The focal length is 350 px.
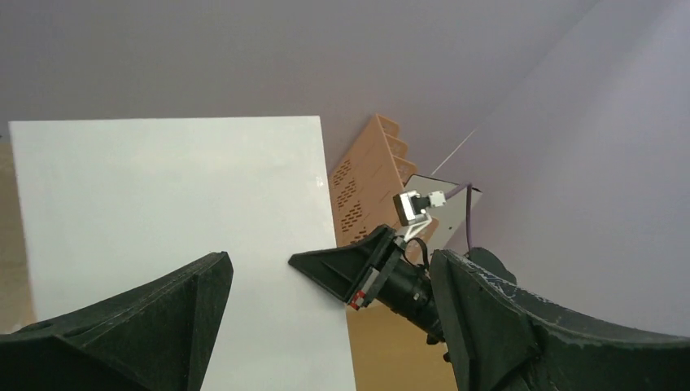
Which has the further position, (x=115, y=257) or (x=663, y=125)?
(x=663, y=125)

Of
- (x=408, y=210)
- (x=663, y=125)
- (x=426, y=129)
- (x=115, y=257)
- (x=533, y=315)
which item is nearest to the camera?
(x=533, y=315)

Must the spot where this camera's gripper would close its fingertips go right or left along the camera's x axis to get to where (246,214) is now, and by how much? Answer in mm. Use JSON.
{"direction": "left", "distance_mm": 106}

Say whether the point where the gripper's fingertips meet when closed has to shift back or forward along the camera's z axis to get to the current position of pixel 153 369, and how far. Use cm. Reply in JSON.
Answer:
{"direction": "back", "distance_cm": 5.9}

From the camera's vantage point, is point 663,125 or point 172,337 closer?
point 172,337

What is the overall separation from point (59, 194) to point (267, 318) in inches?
9.27

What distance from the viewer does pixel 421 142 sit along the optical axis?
39.97 inches

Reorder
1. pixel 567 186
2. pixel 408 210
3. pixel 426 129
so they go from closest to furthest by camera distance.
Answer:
1. pixel 408 210
2. pixel 567 186
3. pixel 426 129

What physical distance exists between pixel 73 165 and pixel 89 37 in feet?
1.168

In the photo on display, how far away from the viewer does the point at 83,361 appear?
6.6 cm

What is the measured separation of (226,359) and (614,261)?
0.773 metres

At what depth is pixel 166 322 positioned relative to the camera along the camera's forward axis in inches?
3.75

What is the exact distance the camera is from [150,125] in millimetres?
360

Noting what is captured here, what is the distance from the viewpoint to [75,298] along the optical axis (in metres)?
0.327

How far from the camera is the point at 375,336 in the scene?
76.9 cm

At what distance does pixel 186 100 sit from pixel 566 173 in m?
0.858

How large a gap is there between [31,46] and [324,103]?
0.512 m

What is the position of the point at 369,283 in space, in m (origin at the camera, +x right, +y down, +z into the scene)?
(0.021, 0.092, 0.381)

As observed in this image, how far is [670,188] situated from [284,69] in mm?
793

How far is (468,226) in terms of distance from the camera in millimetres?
871

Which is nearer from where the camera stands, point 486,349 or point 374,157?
point 486,349

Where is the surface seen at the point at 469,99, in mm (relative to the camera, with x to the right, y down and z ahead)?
(324, -268, 945)

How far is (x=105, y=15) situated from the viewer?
21.42 inches

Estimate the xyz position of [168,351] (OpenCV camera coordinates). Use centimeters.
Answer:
(-5.1, 4.3, 9.7)

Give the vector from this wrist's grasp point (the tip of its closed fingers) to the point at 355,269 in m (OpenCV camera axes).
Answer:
(0.014, 0.055, 0.253)

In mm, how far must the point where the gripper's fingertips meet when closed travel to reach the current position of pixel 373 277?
244

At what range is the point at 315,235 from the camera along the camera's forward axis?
41.1 centimetres
